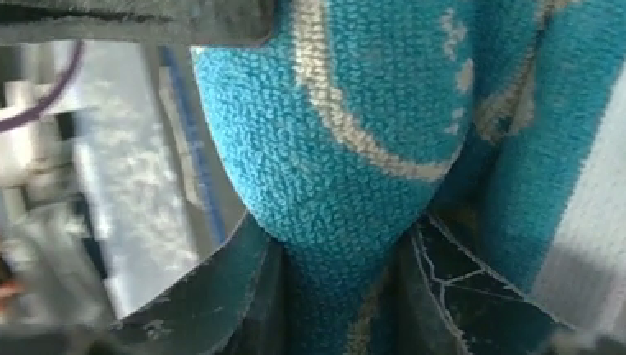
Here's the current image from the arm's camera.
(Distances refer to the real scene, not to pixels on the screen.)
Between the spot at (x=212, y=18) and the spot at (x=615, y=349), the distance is 67 millimeters.
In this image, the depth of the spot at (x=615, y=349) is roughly 34 millimeters.
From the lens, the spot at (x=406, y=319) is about 80 millimeters away.
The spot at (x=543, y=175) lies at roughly 103 millimeters from the camera.
